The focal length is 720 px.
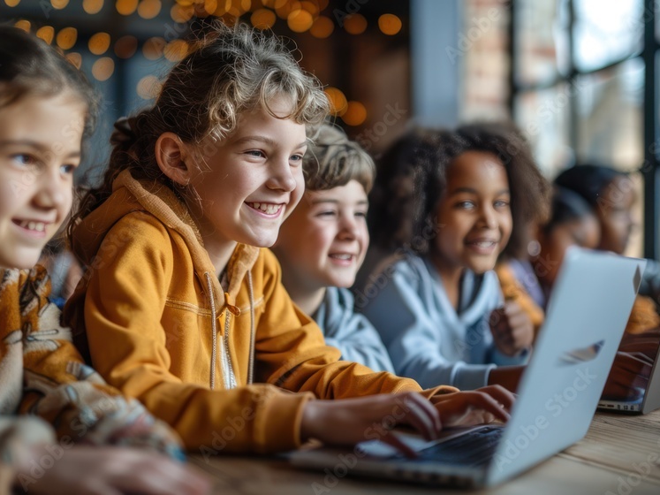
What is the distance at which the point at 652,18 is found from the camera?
95.9 inches

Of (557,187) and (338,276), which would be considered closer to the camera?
(338,276)

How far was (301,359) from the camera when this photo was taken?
3.41ft

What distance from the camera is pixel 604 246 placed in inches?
82.1

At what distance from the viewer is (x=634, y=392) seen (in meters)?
1.05

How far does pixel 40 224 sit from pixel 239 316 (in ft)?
1.22

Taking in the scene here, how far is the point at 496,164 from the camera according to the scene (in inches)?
58.8

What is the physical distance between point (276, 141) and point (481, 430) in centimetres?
44

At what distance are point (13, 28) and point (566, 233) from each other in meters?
1.64

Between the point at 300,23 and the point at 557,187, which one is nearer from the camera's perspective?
the point at 557,187

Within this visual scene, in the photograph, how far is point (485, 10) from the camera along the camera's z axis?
10.4ft

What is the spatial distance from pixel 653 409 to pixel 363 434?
0.55 m

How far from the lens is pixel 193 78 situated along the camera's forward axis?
100 centimetres

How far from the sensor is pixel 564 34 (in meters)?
2.86

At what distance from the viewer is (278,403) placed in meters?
0.72

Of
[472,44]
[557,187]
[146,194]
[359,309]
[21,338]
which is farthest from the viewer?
[472,44]

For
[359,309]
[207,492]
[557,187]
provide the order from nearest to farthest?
[207,492], [359,309], [557,187]

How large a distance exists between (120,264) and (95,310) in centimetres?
6

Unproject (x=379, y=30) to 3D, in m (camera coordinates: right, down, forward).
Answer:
(0.25, -1.11, 3.73)

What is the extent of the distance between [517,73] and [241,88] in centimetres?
243

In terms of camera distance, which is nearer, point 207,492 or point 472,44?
point 207,492

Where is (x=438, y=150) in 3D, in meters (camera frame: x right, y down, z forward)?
(0.23, -0.20, 1.54)

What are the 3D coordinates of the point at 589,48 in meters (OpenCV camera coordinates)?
(0.96, -0.74, 2.73)
